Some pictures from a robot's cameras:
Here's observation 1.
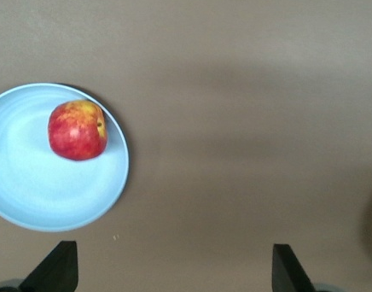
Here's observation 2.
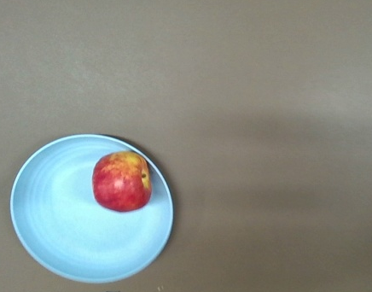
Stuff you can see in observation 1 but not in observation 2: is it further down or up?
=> down
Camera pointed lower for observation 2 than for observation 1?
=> no
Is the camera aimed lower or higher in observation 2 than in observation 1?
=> higher
